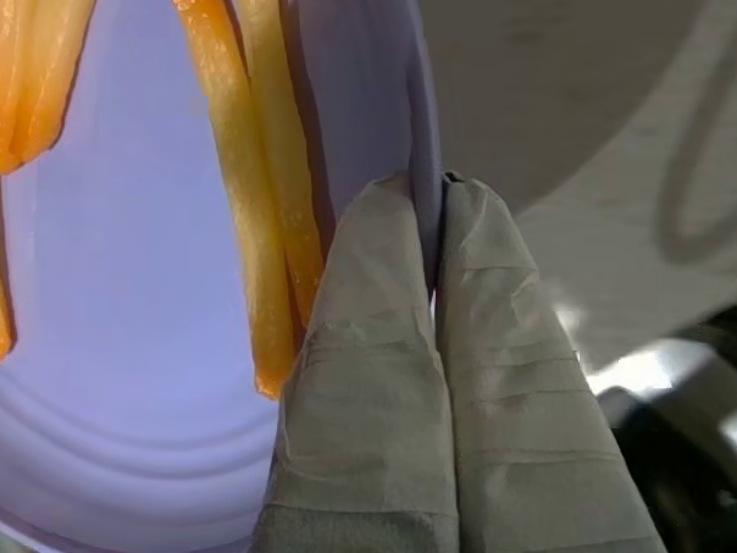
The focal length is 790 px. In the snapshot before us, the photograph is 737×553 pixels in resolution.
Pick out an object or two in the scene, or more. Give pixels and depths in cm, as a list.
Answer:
- fries [243, 121]: 13.2 cm

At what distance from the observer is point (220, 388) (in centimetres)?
16.4

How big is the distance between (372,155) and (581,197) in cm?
9.5

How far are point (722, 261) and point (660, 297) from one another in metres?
0.017

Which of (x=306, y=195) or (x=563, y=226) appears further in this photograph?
(x=563, y=226)

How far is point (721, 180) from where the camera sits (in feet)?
0.618

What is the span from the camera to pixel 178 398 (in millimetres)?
171

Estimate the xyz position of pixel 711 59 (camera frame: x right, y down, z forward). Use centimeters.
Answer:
(8.0, -5.1, 18.2)

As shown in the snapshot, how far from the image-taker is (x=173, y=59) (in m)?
0.148

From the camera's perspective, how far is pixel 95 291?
173 mm

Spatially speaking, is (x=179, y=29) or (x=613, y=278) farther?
(x=613, y=278)

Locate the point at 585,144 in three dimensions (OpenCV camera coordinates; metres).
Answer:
(0.055, -0.034, 0.200)

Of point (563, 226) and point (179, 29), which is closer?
point (179, 29)

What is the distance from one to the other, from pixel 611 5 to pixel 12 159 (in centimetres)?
14.4

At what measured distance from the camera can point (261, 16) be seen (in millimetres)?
127

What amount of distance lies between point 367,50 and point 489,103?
3.66 inches

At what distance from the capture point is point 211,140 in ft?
0.488

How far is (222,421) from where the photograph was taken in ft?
0.545
